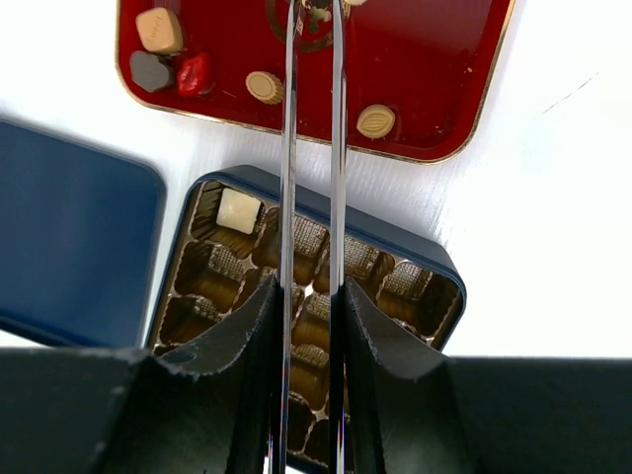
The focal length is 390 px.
The red tray at (425, 69) — depth?
a) 0.070 m b) 0.248 m c) 0.132 m
Answer: b) 0.248 m
Estimate depth: the surface at (362, 384).
a) 0.049 m b) 0.033 m c) 0.073 m
Answer: c) 0.073 m
How far off is the surface at (84, 313) from whoever took this picture?
a) 0.338 m b) 0.176 m
Answer: a) 0.338 m
Tell me how far into the scene the surface at (64, 281) sits, measured from the camera.
a) 0.332 m b) 1.161 m c) 0.621 m
Answer: a) 0.332 m
Along the viewing direction, how far away is the surface at (373, 62)?
a) 0.251 m b) 0.126 m c) 0.178 m d) 0.089 m
Answer: a) 0.251 m
Quick one: the surface at (527, 23) nearer the lens than the surface at (167, 171)?
a) No b) Yes
Answer: b) Yes
